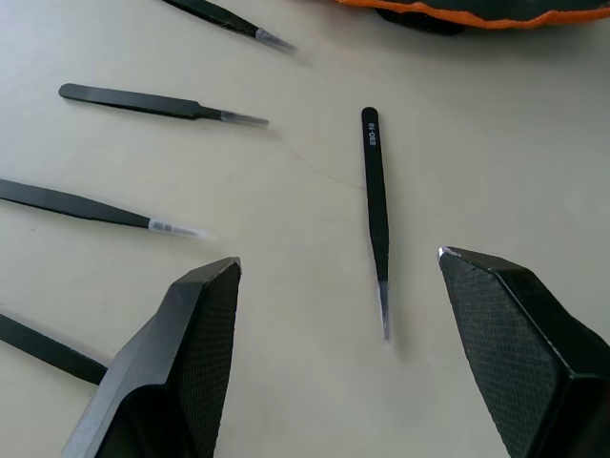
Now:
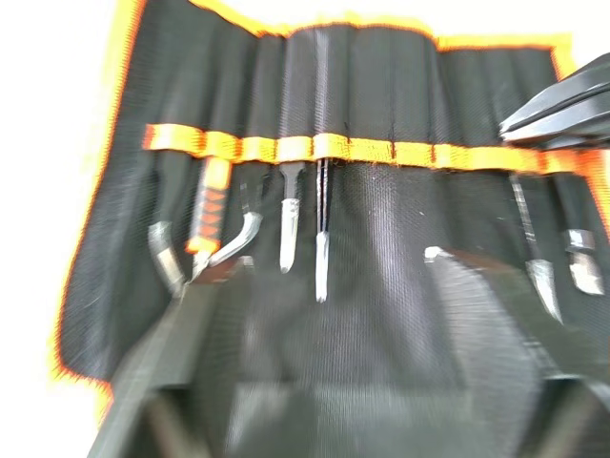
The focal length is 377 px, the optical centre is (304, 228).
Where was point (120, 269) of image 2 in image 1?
out of view
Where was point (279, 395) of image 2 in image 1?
out of view
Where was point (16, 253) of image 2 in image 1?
out of view
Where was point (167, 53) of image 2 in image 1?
out of view
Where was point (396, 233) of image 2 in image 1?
out of view
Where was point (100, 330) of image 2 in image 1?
out of view
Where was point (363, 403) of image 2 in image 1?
out of view
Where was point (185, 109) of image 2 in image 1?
out of view
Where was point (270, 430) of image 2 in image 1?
out of view
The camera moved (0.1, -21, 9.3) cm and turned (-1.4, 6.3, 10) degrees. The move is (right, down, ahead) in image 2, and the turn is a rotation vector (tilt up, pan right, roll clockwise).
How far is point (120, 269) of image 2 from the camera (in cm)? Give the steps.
Match in image 1: out of view, so can't triangulate
Estimated depth ≈ 12.7 cm
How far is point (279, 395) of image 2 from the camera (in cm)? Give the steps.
Match in image 1: out of view, so can't triangulate
Estimated depth ≈ 11.2 cm
